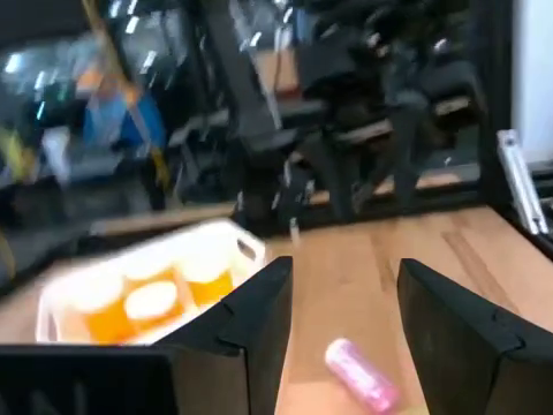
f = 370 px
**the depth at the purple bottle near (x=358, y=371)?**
Its depth is about 27.7 centimetres.

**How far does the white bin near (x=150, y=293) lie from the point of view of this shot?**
The camera is 35.3 centimetres from the white bin near (x=150, y=293).

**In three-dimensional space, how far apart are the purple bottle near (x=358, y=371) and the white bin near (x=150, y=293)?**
About 19.8 centimetres apart.

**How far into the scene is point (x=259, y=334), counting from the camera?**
It's 6.6 centimetres away.

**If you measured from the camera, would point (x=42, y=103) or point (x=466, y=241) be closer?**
Point (x=466, y=241).

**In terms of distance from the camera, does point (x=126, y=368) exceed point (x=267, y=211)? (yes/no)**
no

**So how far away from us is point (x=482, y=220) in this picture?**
I'd say 50.6 centimetres.

